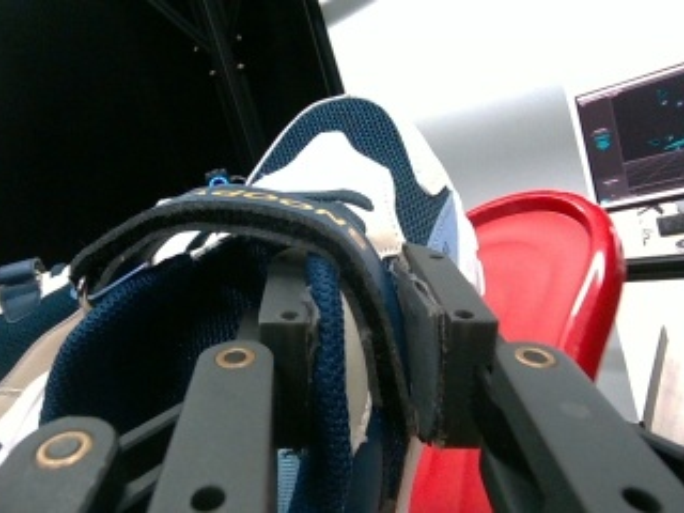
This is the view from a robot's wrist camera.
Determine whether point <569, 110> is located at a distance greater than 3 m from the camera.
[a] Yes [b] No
[b]
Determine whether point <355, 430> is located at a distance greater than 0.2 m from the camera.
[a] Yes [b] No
[b]
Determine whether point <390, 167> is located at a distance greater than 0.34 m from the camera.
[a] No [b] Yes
[a]
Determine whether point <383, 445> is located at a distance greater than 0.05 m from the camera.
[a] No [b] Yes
[b]
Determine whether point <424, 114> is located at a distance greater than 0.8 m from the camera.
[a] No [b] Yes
[b]
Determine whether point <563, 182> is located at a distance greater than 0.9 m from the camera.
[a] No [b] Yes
[b]
